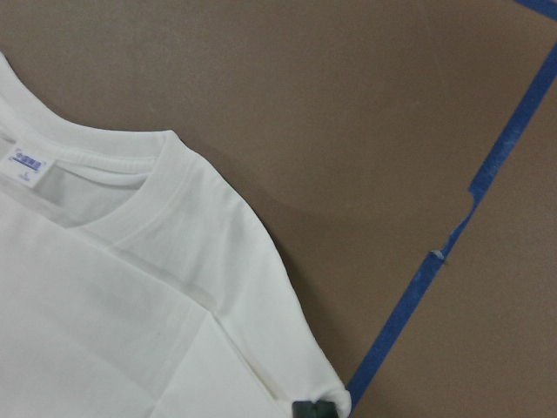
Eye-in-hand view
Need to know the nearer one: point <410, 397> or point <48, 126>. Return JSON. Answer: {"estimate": "point <410, 397>"}
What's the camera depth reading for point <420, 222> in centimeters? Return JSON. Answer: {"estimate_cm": 24.3}
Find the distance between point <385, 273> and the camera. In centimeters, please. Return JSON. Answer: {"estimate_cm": 24.4}
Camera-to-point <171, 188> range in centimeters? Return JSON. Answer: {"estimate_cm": 26.4}
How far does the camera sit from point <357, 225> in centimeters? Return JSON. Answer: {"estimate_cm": 24.8}
